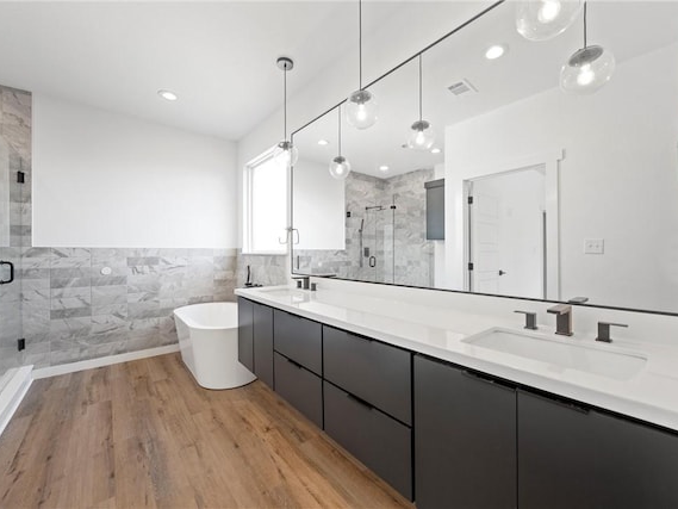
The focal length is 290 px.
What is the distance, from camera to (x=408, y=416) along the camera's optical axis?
44.2 inches

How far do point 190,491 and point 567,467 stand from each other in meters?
1.70

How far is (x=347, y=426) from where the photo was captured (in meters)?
1.41

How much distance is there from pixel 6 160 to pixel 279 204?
2.41 meters

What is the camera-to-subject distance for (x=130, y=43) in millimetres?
2223

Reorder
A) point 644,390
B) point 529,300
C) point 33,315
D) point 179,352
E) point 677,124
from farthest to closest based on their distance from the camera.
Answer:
point 179,352 > point 33,315 > point 529,300 > point 677,124 > point 644,390

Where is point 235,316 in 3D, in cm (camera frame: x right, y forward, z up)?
(-134, 377, -80)

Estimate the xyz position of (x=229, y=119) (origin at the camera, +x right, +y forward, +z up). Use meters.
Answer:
(-1.29, 3.45, 1.59)

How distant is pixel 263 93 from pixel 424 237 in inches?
89.1

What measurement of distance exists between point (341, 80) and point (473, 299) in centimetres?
193

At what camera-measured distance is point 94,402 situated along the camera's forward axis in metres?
2.45

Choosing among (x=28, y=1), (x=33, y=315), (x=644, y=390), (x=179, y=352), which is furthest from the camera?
(x=179, y=352)

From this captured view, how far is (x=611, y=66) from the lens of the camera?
983mm

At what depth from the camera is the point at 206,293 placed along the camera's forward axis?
13.0ft

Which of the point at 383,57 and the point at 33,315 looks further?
the point at 33,315

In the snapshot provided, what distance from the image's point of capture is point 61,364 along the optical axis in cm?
305

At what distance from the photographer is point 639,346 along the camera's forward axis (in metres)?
0.96

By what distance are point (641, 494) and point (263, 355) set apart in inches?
78.7

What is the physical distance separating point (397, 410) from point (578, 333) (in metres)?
0.78

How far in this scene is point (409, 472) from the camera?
1.12 meters

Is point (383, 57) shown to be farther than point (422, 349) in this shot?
Yes

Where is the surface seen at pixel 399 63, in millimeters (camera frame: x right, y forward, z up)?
(385, 1806, 1202)

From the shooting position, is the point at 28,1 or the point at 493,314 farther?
the point at 28,1
